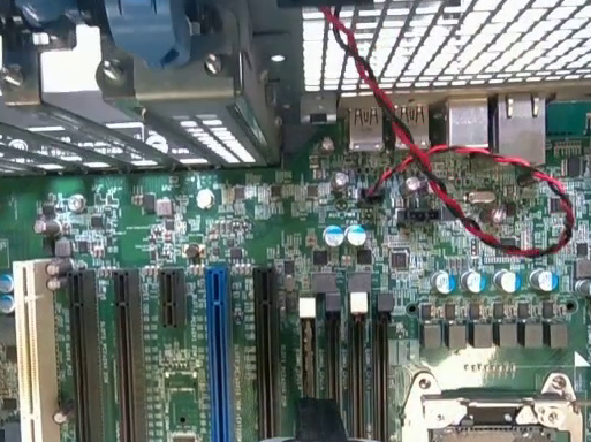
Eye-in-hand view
closer one (pixel <454, 16>, the silver chip socket at <494, 420>):
pixel <454, 16>
pixel <567, 112> depth value (cm):
18
pixel <356, 192> depth value (cm):
20
